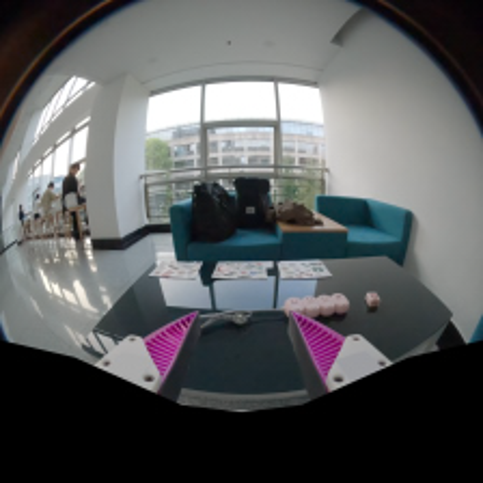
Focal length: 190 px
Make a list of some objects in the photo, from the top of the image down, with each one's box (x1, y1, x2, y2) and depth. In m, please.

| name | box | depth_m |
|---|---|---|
| black backpack | [235, 177, 270, 229] | 1.547 |
| black backpack | [192, 183, 237, 242] | 1.177 |
| teal sofa | [315, 194, 412, 265] | 1.508 |
| teal sofa | [170, 198, 282, 261] | 1.165 |
| brown bag | [274, 201, 323, 226] | 1.203 |
| printed paper sheet | [278, 261, 332, 278] | 0.760 |
| printed paper sheet | [149, 261, 203, 280] | 0.781 |
| printed paper sheet | [211, 261, 267, 280] | 0.759 |
| pink cube | [364, 291, 380, 308] | 0.460 |
| pink cube | [332, 293, 349, 315] | 0.454 |
| pink cube | [317, 295, 336, 317] | 0.466 |
| pink cube | [302, 295, 321, 317] | 0.466 |
| pink cube | [282, 298, 304, 317] | 0.481 |

